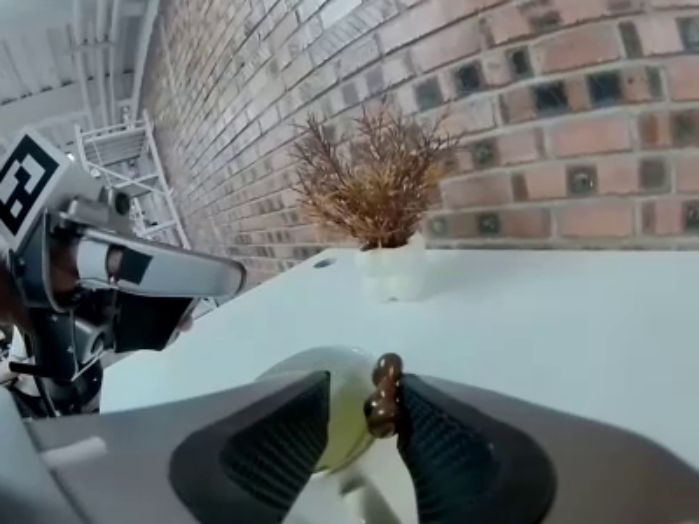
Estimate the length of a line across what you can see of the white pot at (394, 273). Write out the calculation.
Real size ~ 9.1 cm
Opposite edges: (362, 281), (425, 264)
Size in the image = sqrt((425 - 362)**2 + (281 - 264)**2) = 65 px
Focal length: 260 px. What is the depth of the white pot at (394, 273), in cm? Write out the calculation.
Distance = focal length * real size / size in the image = 260 * 9.1 / 65 = 36.4 cm
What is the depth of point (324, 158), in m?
0.318
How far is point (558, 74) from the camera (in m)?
0.273
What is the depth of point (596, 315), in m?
0.217
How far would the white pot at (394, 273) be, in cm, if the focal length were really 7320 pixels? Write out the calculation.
Distance = focal length * real size / size in the image = 7320 * 9.1 / 65 = 1024.8 cm
